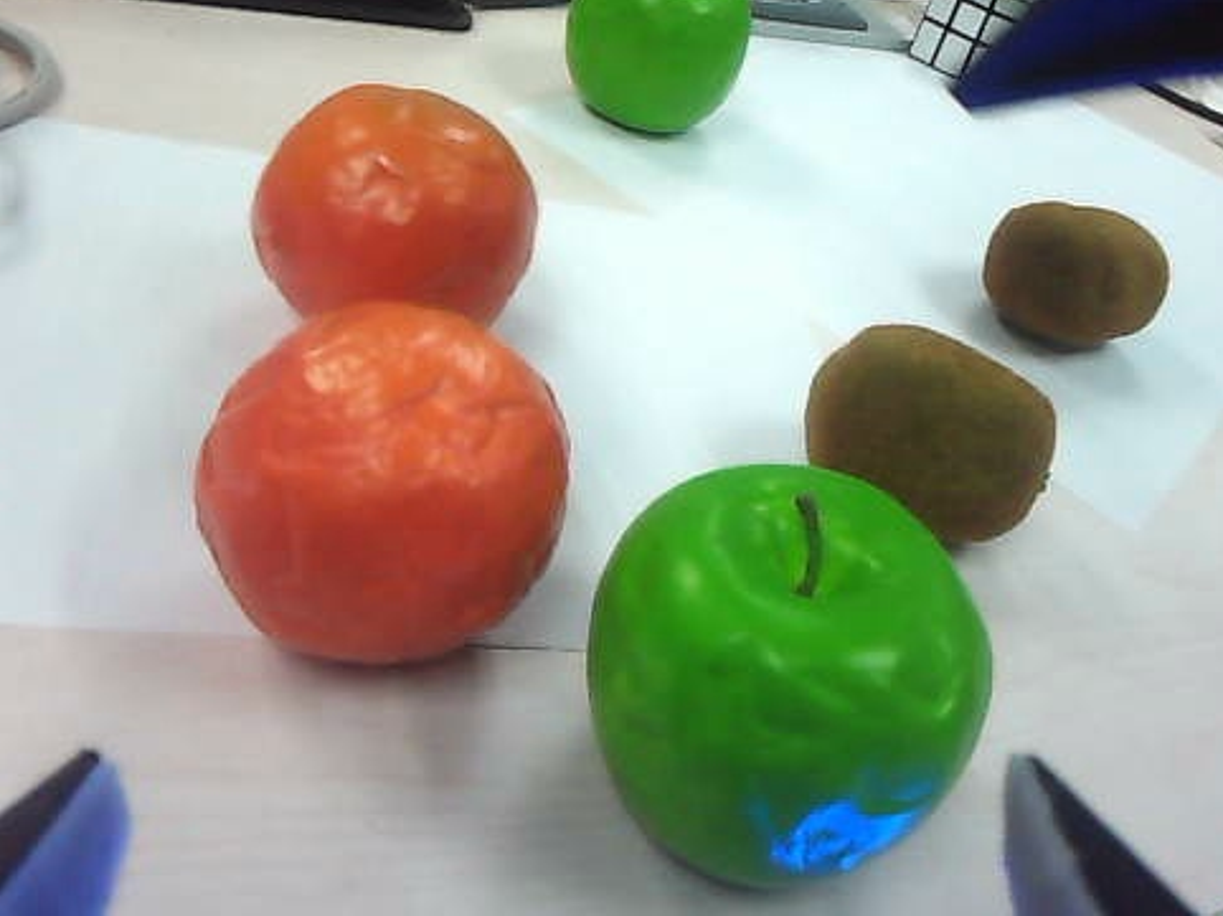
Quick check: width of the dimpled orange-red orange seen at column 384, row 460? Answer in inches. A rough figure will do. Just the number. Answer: 3
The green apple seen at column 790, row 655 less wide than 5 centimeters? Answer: no
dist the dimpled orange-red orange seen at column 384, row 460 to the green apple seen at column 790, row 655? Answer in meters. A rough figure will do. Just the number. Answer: 0.09
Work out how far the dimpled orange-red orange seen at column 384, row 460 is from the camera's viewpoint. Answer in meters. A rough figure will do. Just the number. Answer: 0.23
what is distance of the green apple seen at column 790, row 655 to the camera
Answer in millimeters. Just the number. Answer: 205
